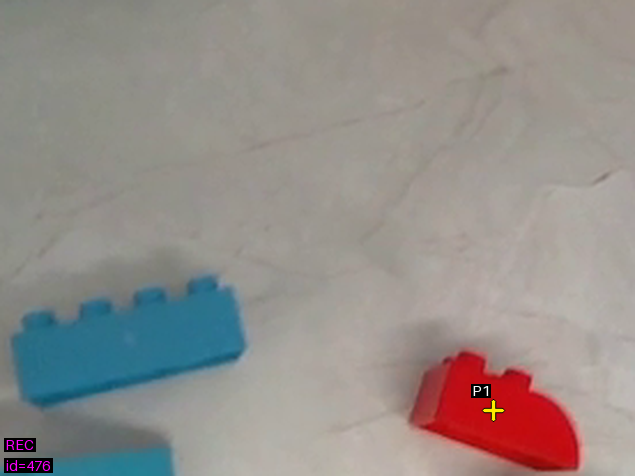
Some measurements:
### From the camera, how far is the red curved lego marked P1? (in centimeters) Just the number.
27.3

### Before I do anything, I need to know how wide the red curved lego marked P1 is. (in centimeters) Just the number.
2.7

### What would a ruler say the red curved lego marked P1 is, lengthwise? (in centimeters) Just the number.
5.1

